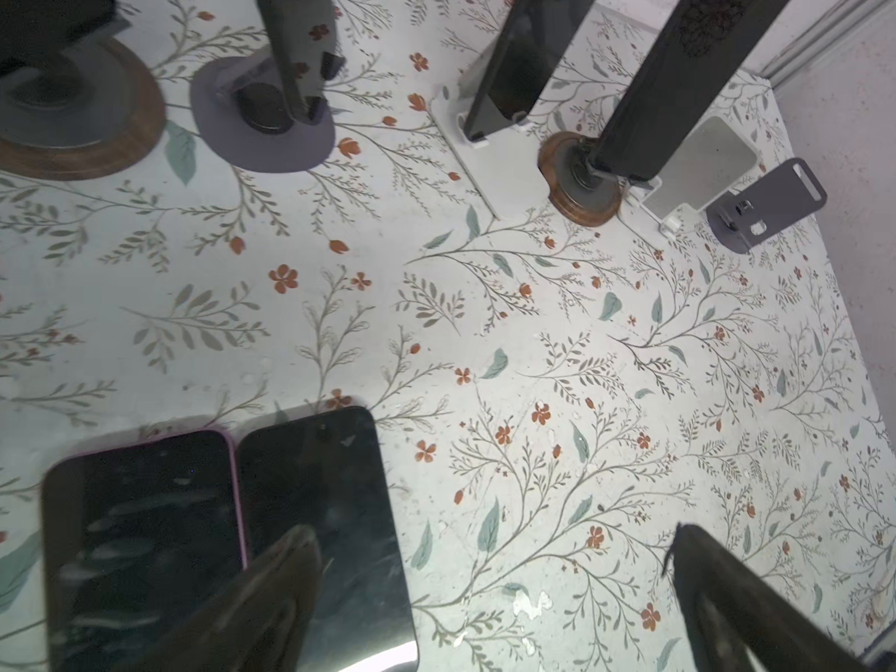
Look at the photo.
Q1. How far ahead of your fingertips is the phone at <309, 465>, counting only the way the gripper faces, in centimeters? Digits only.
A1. 9.8

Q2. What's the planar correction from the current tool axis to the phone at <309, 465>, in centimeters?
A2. left by 10.5; down by 6.9

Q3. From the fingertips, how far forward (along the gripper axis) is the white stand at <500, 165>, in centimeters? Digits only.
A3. 28.6

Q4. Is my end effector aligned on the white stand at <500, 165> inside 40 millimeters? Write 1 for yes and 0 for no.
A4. 0

